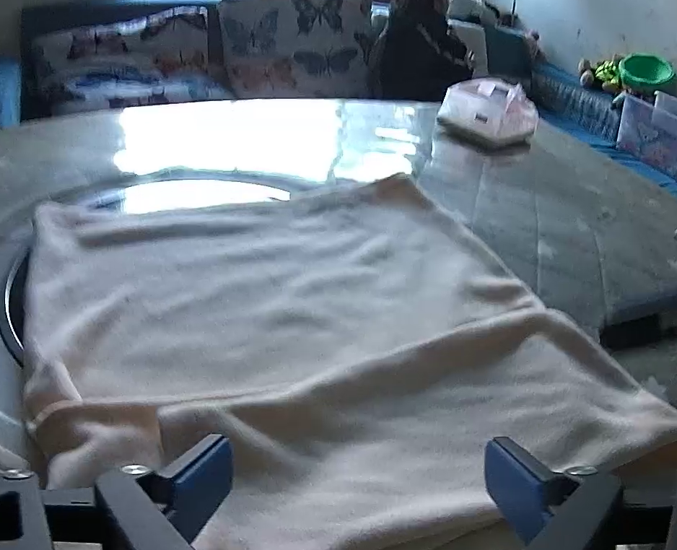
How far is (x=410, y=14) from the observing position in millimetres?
1850

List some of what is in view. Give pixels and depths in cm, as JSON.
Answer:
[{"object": "seated person", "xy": [422, 39], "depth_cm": 179.9}, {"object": "cream garment", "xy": [285, 312], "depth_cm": 27.8}]

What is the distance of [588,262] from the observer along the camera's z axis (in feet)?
1.249

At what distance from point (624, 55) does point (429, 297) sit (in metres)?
2.469

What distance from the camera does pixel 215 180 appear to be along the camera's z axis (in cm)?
41.3

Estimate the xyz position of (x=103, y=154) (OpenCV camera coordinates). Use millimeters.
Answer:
(-210, -110, 440)

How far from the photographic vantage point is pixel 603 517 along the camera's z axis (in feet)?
0.245

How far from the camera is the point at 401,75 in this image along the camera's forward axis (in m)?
1.886

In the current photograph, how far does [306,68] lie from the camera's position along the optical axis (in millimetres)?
1860

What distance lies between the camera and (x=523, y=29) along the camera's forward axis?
8.647 feet

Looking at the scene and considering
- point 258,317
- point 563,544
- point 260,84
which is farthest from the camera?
point 260,84

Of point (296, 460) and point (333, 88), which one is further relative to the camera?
point (333, 88)

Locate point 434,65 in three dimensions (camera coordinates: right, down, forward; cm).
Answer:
(33.9, -76.1, 181.3)

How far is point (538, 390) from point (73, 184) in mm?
363

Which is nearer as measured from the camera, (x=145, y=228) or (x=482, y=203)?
(x=145, y=228)

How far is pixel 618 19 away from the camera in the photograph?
6.970 feet

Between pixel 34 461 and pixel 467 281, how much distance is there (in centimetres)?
25.0

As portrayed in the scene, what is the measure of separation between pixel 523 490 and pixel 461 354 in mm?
129
